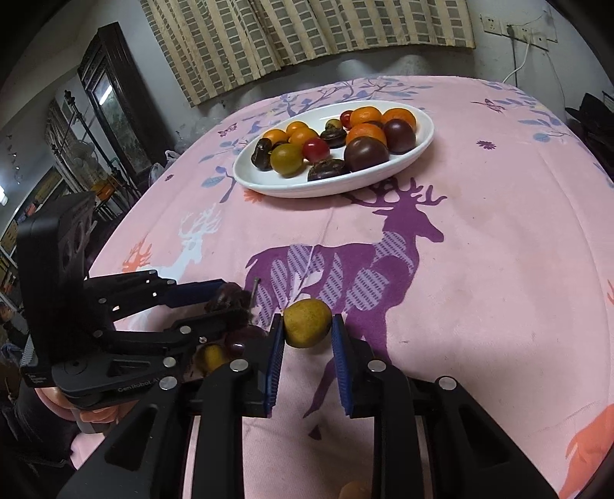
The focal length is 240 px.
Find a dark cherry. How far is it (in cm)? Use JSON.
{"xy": [399, 132], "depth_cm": 20.5}
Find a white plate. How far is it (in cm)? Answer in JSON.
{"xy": [363, 177], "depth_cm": 18.0}
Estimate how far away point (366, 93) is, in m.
0.39
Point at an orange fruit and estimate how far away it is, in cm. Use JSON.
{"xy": [367, 113], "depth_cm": 25.3}
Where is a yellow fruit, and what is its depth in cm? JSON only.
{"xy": [307, 319], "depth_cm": 11.4}
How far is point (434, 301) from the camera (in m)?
0.13
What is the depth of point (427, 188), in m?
0.19
